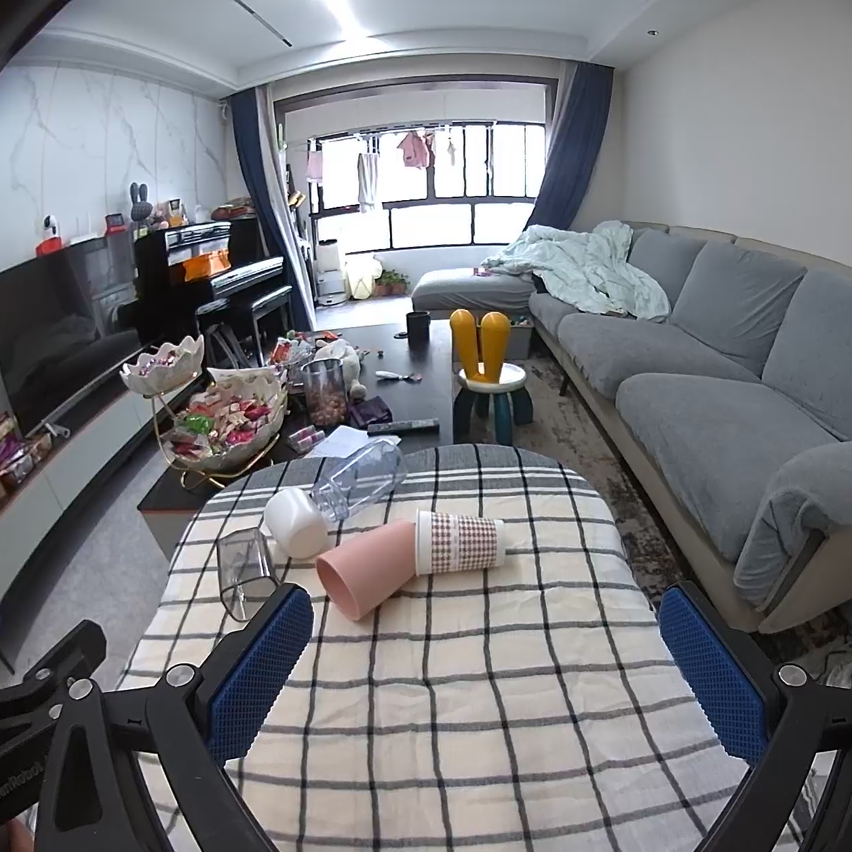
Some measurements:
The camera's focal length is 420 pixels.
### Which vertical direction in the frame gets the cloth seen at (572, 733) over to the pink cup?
Up.

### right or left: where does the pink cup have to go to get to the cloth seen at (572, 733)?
Right.

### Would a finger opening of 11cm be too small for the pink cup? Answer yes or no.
No.

